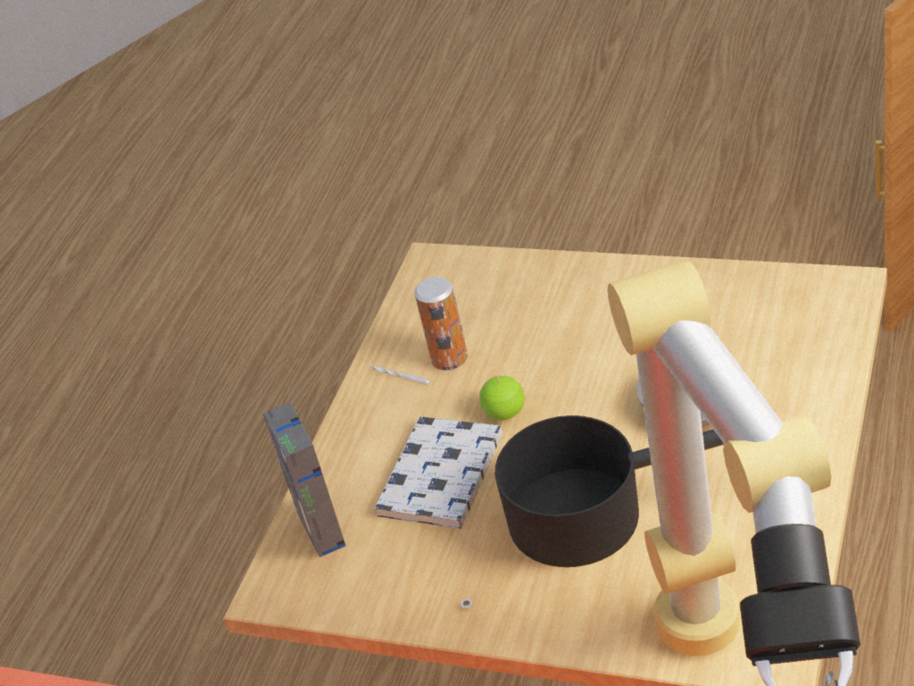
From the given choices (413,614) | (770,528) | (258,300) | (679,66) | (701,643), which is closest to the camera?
(770,528)

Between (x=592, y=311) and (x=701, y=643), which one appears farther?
(x=592, y=311)

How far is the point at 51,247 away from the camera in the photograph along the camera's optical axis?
3.863m

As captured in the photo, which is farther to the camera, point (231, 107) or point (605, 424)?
point (231, 107)

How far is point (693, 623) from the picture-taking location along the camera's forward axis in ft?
5.926

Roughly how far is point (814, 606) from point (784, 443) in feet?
0.509

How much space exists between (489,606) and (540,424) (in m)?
0.239

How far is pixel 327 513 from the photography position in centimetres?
199.2

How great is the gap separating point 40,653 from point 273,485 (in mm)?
534

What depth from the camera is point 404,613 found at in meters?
1.939

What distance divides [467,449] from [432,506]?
0.104 m

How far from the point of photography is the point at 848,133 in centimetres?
365.1

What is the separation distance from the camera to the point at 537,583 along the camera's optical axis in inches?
76.27

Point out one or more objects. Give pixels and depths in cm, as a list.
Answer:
- box (304, 479): 194.5 cm
- pot (569, 483): 204.7 cm

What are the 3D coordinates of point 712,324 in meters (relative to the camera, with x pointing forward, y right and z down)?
(2.234, 0.356, -0.025)

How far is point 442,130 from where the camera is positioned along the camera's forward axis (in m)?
3.951

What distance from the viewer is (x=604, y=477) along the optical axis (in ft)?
6.708

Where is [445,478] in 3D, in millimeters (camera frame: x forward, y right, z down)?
(2076, -14, 175)
